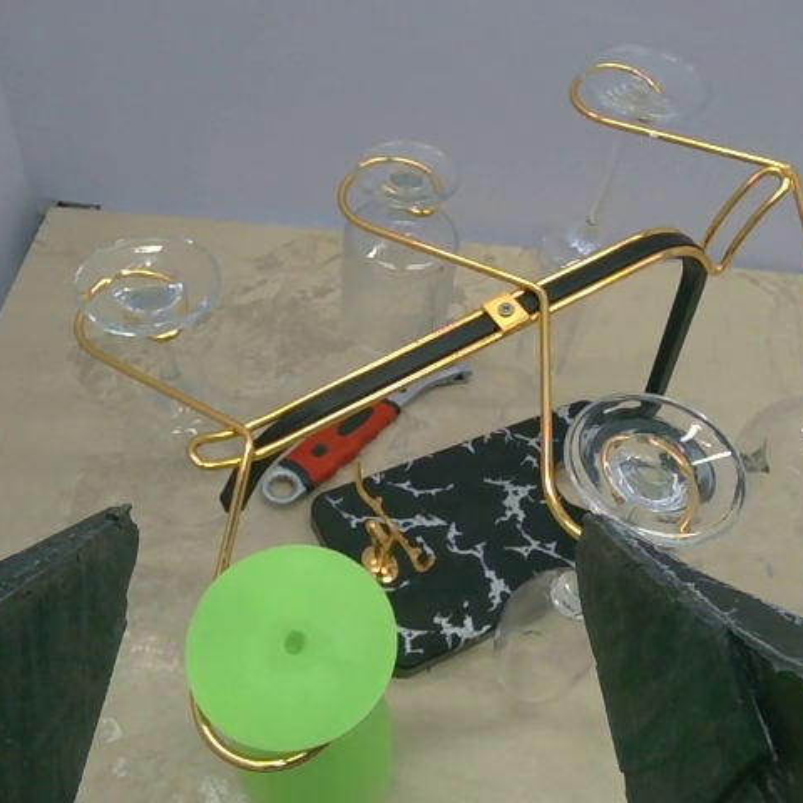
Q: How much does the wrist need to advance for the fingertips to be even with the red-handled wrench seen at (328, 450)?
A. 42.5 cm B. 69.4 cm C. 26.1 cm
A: C.
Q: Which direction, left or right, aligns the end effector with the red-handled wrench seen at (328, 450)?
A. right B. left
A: B.
